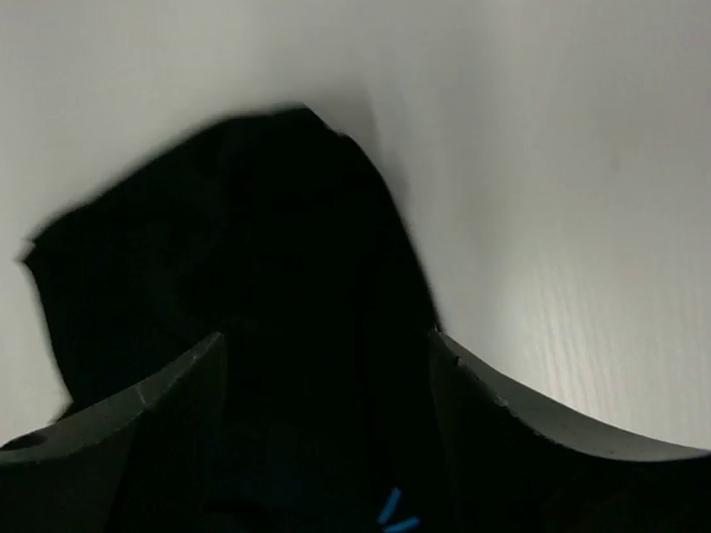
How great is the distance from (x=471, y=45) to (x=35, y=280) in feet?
1.047

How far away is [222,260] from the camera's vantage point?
296 millimetres

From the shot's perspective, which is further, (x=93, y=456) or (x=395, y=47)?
(x=395, y=47)

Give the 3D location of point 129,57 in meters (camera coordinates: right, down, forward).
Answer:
(-0.139, -0.129, 0.305)

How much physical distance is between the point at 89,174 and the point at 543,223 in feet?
0.915

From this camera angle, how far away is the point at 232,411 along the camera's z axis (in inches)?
11.98

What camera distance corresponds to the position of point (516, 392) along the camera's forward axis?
0.327 feet

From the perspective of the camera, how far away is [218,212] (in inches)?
11.55

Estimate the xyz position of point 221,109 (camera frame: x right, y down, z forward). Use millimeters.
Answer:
(-79, -93, 294)

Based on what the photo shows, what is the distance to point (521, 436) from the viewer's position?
0.079 m

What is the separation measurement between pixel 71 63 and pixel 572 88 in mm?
298

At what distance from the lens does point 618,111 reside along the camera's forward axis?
24.7cm

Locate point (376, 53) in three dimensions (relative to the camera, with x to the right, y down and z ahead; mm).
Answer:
(11, -113, 270)

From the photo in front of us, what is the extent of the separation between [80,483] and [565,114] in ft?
0.842

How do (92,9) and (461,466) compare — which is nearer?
(461,466)

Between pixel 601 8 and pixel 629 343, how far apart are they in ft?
0.534

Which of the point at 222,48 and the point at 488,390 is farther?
the point at 222,48

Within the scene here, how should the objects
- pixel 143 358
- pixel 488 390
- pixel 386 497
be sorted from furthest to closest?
pixel 143 358, pixel 386 497, pixel 488 390

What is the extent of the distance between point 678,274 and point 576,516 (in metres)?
0.230

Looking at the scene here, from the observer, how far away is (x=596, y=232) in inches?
10.06

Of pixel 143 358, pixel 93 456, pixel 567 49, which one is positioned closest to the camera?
pixel 93 456

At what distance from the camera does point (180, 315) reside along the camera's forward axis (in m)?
0.307

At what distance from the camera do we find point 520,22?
252 mm
